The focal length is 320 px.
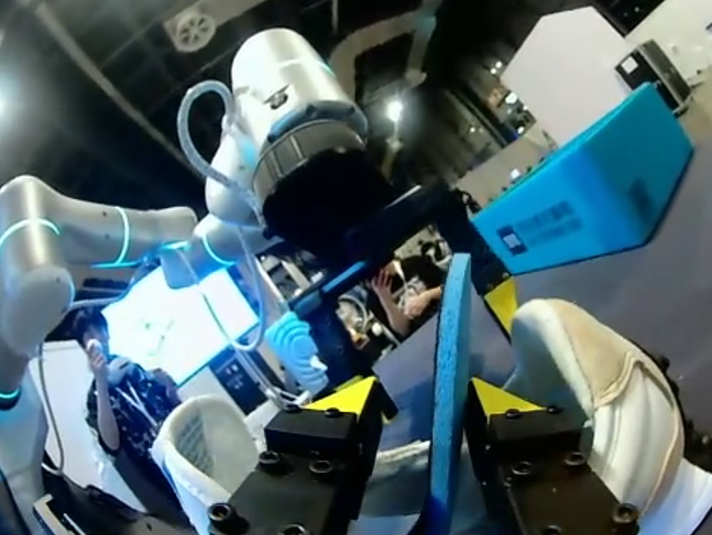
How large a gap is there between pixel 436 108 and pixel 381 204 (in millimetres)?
8023

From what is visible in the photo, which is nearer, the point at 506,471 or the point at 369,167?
the point at 506,471

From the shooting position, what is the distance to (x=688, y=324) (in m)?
0.125

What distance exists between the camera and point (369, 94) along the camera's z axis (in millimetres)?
6691

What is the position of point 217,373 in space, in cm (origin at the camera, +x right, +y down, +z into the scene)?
(-221.2, 159.5, 446.7)

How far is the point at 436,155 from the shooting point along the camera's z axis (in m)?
7.368

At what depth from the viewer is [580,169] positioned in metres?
0.282

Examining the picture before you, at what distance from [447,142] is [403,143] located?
1.098 metres

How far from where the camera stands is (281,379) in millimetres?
4328

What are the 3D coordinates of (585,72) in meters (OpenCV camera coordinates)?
(3.700, -3.425, 3.645)

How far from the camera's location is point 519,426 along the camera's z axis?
0.233 feet

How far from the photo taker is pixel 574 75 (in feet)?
12.526

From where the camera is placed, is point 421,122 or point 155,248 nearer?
point 155,248

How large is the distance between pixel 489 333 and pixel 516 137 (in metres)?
7.462

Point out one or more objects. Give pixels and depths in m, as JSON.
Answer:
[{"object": "black blue-edged insole", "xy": [445, 392], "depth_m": 0.089}]

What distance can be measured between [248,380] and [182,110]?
4.936m

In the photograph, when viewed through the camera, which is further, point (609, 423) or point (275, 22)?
point (275, 22)

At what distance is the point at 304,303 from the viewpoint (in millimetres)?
209
